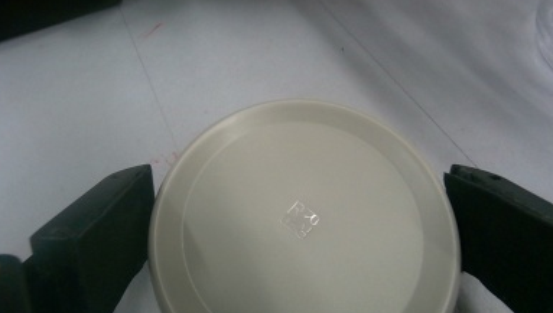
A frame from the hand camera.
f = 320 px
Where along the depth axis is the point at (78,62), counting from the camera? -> Approx. 13.9 cm.
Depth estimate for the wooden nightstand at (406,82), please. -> I can't find the wooden nightstand in this picture.
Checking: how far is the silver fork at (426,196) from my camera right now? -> I don't see the silver fork anywhere in the frame.
